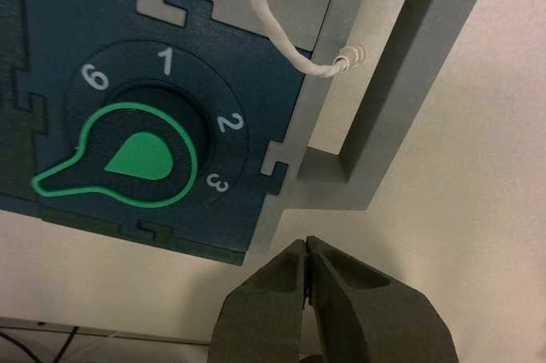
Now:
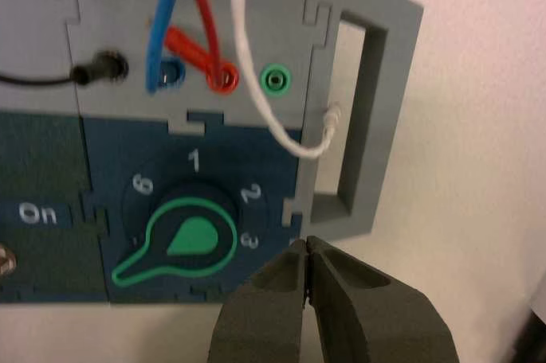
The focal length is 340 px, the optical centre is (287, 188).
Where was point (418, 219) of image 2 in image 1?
[517, 196]
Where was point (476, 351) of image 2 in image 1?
[542, 349]
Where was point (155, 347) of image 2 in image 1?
[205, 298]
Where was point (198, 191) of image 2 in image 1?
moved
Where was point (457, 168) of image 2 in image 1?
out of view
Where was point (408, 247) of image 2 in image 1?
[497, 227]
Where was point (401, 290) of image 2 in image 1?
on the gripper
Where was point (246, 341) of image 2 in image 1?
on the gripper
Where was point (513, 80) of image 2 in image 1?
out of view
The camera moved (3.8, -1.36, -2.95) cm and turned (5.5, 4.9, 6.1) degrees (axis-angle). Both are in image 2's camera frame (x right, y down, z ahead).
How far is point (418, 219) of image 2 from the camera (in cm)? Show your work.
In image 1: (517, 196)
Lens distortion: small
Without the rotation = (517, 196) rotated by (-5.5, -4.9, -6.1) degrees = (479, 206)
Parallax in x = 479 - 418 = 61 px
Pixels from centre = 479 - 287 = 192 px
Depth = (focal length * move right - pixels from centre * move ahead) / parallax = (340 * 3.8 - 192 * (-2.95)) / 61 = (1292 - (-566.4)) / 61 = 1858.4 / 61 = 30.5 cm
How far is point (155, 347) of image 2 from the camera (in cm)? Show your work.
In image 1: (205, 298)
Lens distortion: small
Without the rotation = (205, 298) rotated by (-5.5, -4.9, -6.1) degrees = (185, 349)
Parallax in x = 185 - 155 = 30 px
Pixels from centre = 185 - 287 = -102 px
Depth = (focal length * move right - pixels from centre * move ahead) / parallax = (340 * 3.8 - (-102) * (-2.95)) / 30 = (1292 - 300.9) / 30 = 991.1 / 30 = 33.0 cm
